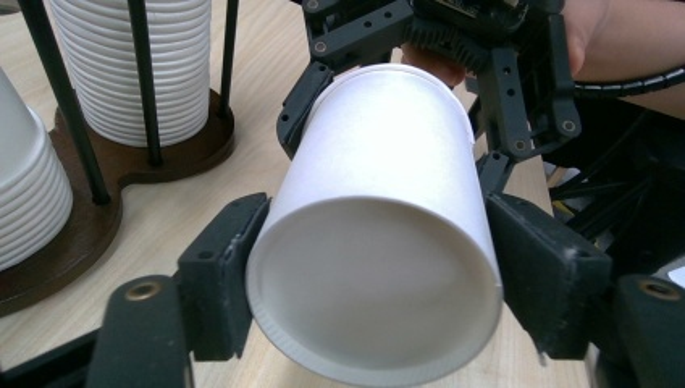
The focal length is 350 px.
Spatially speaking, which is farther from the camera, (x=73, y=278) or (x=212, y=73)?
(x=212, y=73)

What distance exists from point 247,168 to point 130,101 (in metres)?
0.082

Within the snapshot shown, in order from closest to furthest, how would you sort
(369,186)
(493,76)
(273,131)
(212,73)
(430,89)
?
(369,186)
(430,89)
(493,76)
(273,131)
(212,73)

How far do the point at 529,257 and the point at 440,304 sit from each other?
23 mm

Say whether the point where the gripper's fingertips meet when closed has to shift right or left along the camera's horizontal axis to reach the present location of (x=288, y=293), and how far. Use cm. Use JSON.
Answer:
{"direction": "left", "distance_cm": 2.2}

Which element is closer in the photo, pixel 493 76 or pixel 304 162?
pixel 304 162

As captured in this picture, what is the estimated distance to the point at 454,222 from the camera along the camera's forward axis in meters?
0.066

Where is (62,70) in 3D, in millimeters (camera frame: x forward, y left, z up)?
(131, 106, 47)

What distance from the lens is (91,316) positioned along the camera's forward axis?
161mm

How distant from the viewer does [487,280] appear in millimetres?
69

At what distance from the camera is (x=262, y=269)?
75mm

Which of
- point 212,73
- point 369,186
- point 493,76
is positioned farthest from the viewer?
point 212,73

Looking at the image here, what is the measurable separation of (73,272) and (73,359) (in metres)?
0.131

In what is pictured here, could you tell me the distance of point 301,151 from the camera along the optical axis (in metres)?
0.092

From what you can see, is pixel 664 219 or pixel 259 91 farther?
pixel 664 219

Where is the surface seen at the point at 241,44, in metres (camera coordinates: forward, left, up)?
(0.355, 0.102, 0.152)

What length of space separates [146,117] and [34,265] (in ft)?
0.282

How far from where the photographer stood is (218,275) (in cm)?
6.8

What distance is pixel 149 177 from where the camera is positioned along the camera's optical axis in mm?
211

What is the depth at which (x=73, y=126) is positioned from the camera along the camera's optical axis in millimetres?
149

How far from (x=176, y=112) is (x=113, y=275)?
0.100 metres

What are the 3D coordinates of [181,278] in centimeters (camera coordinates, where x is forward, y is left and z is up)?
(7.0, 3.2, -1.7)

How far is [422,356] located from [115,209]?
17.9 cm

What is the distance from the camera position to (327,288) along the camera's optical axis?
7.6 centimetres

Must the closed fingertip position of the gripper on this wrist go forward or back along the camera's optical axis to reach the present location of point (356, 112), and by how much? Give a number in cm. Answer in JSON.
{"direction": "back", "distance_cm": 2.1}

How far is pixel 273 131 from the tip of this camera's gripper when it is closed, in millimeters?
190

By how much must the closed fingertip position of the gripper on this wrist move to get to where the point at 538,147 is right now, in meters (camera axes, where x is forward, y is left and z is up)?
(0.035, -0.073, 0.026)
